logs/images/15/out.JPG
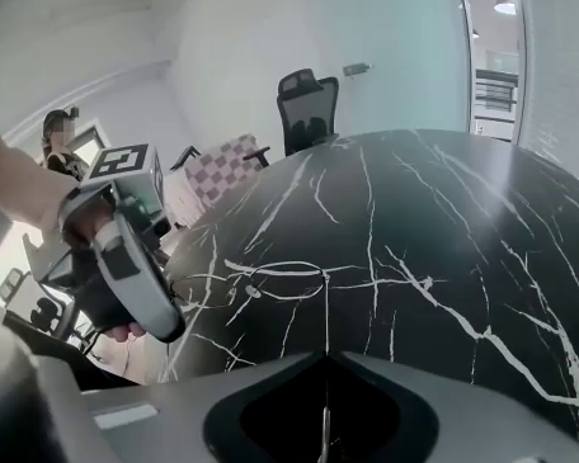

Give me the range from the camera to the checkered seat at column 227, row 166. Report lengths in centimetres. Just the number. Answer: 138.3
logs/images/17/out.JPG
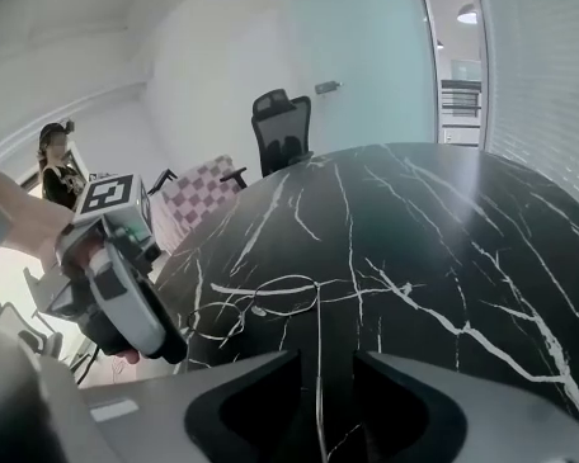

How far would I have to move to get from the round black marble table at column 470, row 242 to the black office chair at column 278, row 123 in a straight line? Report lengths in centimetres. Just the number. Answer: 157.6
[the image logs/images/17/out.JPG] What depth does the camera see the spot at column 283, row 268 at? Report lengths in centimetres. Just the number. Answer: 23.2
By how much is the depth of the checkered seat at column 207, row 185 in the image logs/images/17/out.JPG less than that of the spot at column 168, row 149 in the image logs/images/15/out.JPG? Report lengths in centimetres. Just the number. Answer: 109.4
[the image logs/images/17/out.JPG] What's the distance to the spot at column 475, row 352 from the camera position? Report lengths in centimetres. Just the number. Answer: 7.8
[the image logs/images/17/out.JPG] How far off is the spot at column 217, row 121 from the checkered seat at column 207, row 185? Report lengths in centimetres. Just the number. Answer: 103.6
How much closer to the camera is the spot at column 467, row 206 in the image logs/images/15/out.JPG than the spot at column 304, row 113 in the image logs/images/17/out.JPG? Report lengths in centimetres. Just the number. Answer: 116.3
